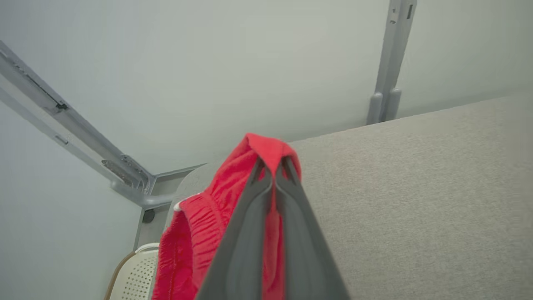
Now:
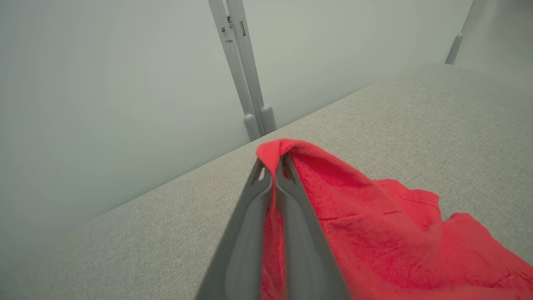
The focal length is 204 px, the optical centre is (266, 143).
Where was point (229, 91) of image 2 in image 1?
[371, 68]
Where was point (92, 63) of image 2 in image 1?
[281, 26]
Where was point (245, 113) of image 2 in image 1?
[376, 91]
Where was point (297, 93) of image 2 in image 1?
[431, 82]
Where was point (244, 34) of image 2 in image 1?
[408, 17]
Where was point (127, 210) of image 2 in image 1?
[296, 147]
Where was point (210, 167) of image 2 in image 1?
[364, 131]
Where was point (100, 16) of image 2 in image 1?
out of view
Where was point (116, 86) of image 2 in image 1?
[289, 47]
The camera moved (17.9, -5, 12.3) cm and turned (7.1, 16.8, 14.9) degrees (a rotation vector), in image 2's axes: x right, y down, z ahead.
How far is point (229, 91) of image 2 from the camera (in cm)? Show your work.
Same point in image 1: (371, 68)
Lens distortion: small
Without the rotation = (371, 68) rotated by (-7.1, -16.8, -14.9) degrees = (285, 86)
Disparity in x = 285 - 229 = 56 px
Pixels from centre = 285 - 266 = 19 px
Depth = (focal length * move right - pixels from centre * move ahead) / disparity = (204 * 17.9 - 19 * 12.3) / 56 = (3651.6 - 233.7) / 56 = 3417.9 / 56 = 61.0 cm
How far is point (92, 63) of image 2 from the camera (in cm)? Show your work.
Same point in image 1: (281, 26)
Lens distortion: too large to triangulate
Depth by eye ≈ 41.4 cm
